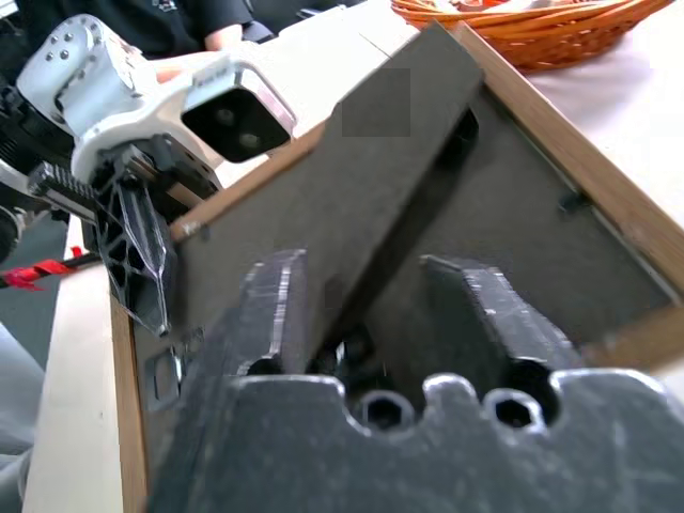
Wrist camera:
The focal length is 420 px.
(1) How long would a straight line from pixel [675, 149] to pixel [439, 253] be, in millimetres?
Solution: ~220 mm
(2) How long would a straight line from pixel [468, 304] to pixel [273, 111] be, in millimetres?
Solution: ~135 mm
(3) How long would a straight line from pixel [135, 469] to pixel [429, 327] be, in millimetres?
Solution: ~122 mm
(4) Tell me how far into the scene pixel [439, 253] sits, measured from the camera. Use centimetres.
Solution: ~11.3 cm
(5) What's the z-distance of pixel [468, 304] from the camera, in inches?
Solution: ~3.0 in
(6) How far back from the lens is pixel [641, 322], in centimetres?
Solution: ~9.0 cm
